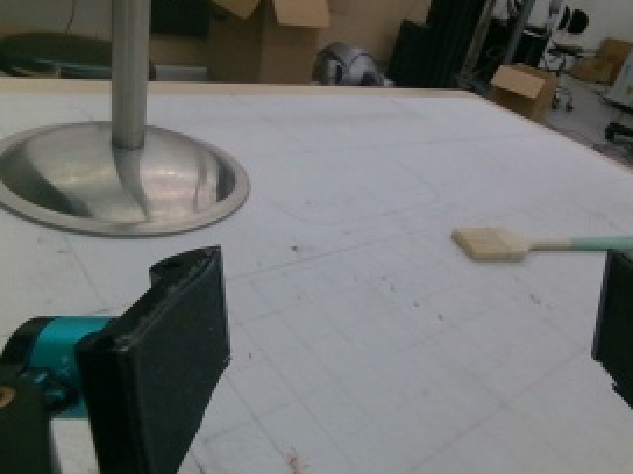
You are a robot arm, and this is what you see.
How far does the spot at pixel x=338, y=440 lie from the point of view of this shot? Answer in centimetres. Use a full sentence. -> Along the camera's viewing axis, the spot at pixel x=338, y=440 is 18.6 centimetres out.
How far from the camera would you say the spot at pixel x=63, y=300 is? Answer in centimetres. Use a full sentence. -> From the viewpoint of this photo, the spot at pixel x=63, y=300 is 22.3 centimetres away.
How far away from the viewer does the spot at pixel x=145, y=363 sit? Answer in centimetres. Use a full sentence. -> The z-distance from the camera to the spot at pixel x=145, y=363 is 6.8 centimetres.
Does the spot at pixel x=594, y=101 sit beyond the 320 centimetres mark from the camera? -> Yes.
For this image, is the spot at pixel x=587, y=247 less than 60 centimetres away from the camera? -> Yes.
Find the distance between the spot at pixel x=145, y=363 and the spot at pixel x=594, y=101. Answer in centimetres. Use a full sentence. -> Between the spot at pixel x=145, y=363 and the spot at pixel x=594, y=101, the distance is 504.6 centimetres.
